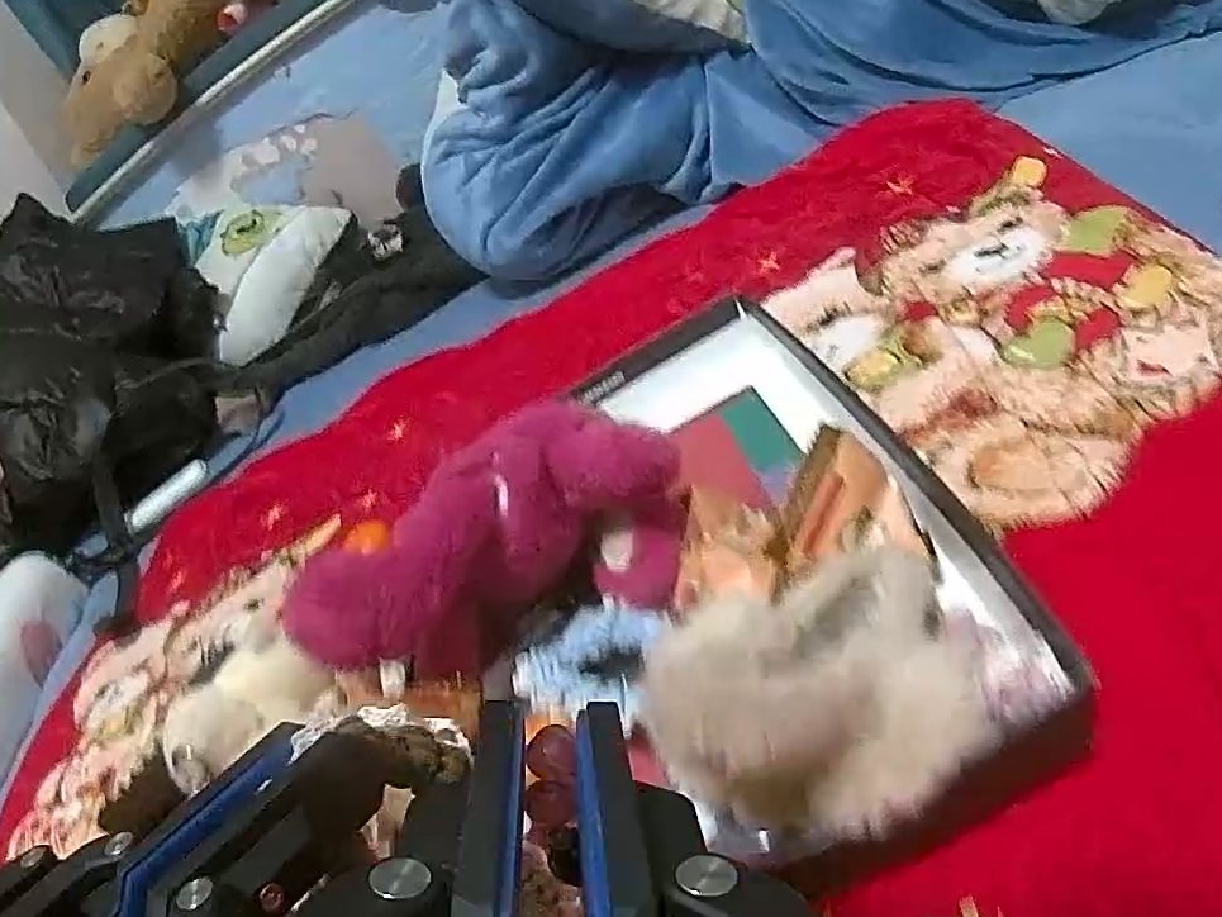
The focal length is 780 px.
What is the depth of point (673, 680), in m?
0.20
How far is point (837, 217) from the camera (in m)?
0.50
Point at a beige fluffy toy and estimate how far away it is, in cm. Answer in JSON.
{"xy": [823, 703], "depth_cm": 16.8}
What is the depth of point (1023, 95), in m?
0.53
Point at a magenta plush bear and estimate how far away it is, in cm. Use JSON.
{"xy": [556, 480], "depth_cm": 29.7}
